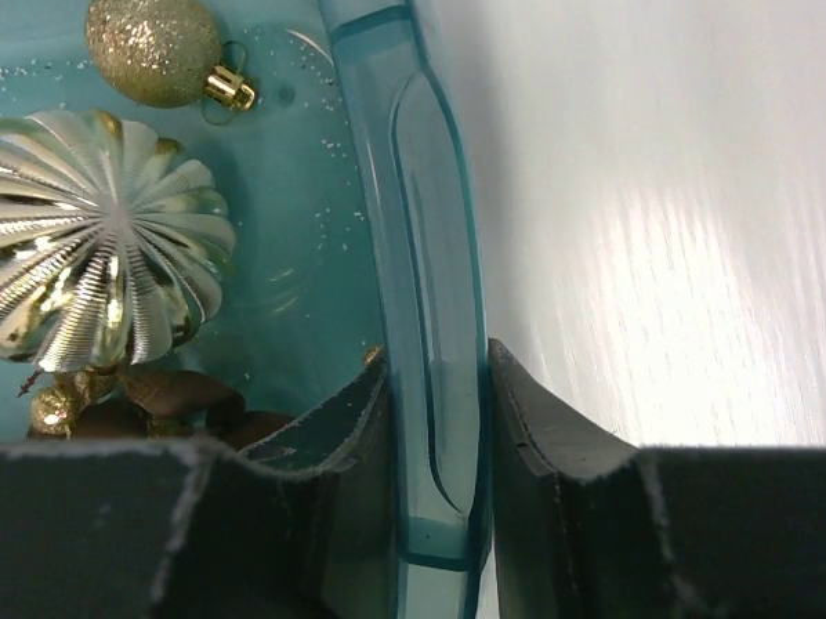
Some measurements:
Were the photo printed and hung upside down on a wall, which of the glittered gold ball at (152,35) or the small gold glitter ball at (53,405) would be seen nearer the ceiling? the small gold glitter ball
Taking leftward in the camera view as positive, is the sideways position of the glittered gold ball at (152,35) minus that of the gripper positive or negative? positive
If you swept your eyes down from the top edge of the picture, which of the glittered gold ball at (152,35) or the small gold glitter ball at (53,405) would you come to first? the glittered gold ball
